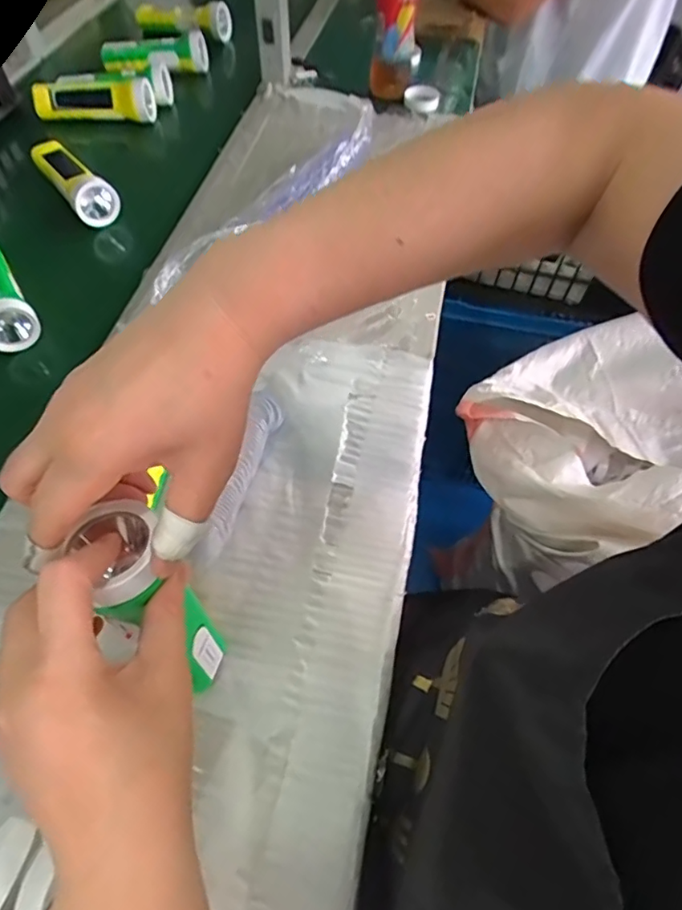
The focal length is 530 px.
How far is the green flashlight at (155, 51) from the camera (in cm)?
86.2
